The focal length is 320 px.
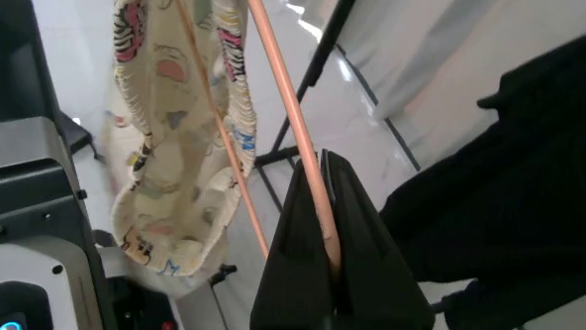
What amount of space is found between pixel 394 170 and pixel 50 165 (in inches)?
56.46

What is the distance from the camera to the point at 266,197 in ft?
4.165

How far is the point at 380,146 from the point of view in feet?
5.240

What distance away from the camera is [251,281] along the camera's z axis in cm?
108.8

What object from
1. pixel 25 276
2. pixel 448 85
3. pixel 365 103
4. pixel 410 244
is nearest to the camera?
pixel 25 276

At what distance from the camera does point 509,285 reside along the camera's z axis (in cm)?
47.5

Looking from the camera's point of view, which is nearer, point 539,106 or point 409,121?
point 539,106

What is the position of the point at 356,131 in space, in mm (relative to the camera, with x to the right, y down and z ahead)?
(321, -168, 1606)

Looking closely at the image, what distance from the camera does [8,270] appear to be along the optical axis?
0.256m

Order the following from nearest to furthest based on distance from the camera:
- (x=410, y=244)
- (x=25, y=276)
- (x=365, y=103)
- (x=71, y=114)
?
(x=25, y=276) → (x=410, y=244) → (x=71, y=114) → (x=365, y=103)

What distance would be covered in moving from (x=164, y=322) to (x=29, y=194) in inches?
21.90

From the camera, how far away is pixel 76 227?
0.986 ft

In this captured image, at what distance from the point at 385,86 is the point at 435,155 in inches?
17.20

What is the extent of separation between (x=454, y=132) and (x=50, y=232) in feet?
4.776

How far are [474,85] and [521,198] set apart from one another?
3.115 ft

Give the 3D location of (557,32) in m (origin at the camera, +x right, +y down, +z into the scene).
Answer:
(0.844, -0.423, 1.008)

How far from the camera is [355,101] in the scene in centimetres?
171.5

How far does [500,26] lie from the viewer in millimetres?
1156

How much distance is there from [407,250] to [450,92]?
3.056 feet

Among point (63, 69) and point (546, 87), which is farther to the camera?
point (63, 69)

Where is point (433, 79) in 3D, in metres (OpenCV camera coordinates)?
(0.634, -0.385, 1.441)

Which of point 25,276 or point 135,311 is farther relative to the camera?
point 135,311

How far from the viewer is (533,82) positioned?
1.918 feet
